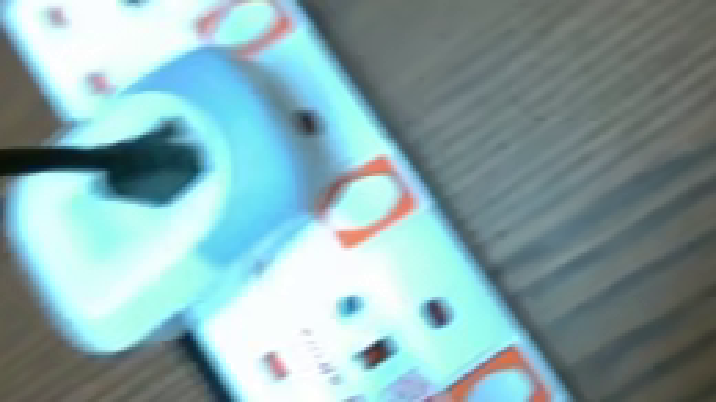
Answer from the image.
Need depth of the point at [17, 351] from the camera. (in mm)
266 mm
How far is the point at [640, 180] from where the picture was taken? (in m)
0.225 m
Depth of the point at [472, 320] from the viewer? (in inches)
8.3 in
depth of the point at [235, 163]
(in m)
0.187 m
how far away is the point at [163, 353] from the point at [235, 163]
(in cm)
8.9 cm
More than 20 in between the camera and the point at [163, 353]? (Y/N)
N
